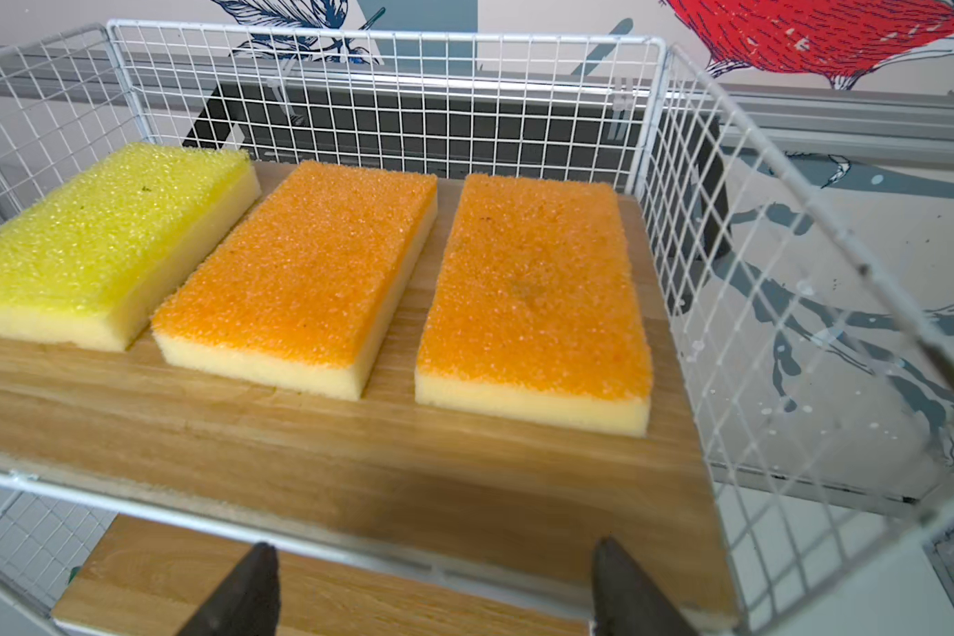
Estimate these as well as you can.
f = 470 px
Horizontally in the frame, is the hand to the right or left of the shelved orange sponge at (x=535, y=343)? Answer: left
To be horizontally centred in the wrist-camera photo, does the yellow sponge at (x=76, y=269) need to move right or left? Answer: right
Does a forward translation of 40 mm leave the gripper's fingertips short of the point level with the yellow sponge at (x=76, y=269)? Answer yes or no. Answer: Yes.
